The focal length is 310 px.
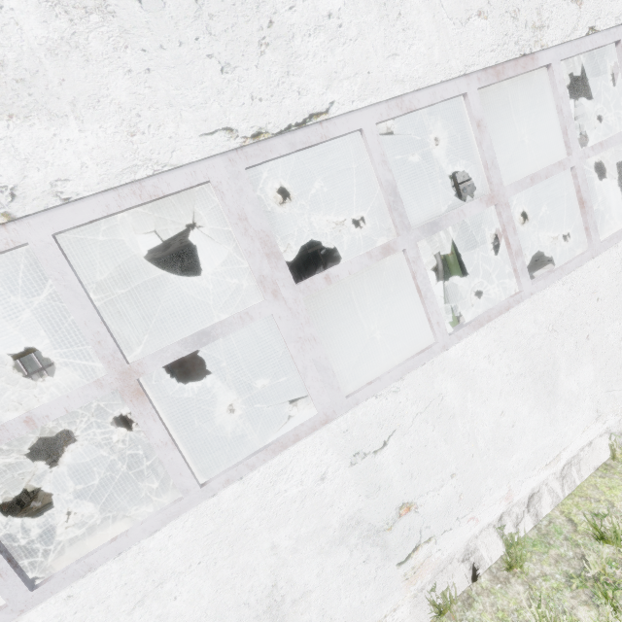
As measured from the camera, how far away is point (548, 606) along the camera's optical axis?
2982 millimetres

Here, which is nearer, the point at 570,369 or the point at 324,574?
the point at 324,574

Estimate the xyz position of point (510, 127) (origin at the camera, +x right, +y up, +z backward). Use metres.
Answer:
(10.54, 9.66, -16.41)

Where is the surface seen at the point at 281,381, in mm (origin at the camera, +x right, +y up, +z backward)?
(-1103, -2621, -11570)

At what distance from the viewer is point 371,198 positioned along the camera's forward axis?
2297cm

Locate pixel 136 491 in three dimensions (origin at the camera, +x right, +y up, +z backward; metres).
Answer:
(-4.74, -4.90, -8.45)

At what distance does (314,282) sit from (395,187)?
48.6 inches

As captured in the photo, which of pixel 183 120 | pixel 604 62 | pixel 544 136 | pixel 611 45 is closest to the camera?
pixel 183 120

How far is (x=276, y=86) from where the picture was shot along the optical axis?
8.34 ft

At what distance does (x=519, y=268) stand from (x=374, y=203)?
266 inches

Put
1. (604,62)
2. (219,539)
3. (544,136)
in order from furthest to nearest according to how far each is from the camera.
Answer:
1. (544,136)
2. (604,62)
3. (219,539)

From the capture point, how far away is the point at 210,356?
8.80 metres

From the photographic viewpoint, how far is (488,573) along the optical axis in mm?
3637

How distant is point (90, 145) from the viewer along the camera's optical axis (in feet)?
7.11

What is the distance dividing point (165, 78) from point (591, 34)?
489cm

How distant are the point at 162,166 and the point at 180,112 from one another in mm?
432

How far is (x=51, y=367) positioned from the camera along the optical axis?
20.5 metres

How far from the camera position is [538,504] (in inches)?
154

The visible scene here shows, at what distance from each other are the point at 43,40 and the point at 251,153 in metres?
1.45

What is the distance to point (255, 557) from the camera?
9.02 feet

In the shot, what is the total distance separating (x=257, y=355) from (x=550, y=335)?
7.20 metres

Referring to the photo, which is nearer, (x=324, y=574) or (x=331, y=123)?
(x=331, y=123)
